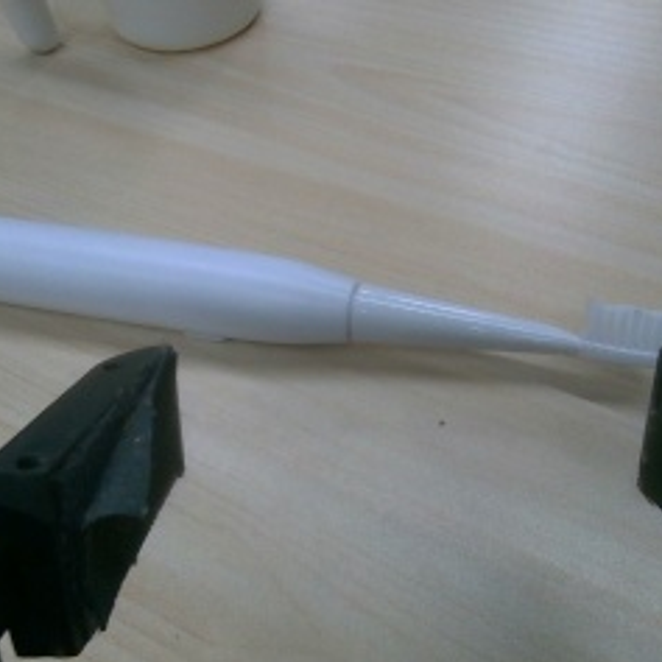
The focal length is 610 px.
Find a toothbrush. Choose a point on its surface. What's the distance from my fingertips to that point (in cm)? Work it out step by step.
Where the fingertips would meet: at (401, 370), depth ≈ 11.2 cm
Toothbrush: at (182, 280), depth ≈ 16.6 cm
Forward = object depth − fingertip depth = 16.6 − 11.2 = 5.4 cm
Right of the fingertips ≈ -5.5 cm
Down from the fingertips ≈ -2.1 cm
Straight-line distance = √(forward² + right² + down²) = √(5.4² + (-5.5)² + (-2.1)²) = 8.0 cm
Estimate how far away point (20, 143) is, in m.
0.234
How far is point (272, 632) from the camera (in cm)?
13.1
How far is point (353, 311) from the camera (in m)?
0.162
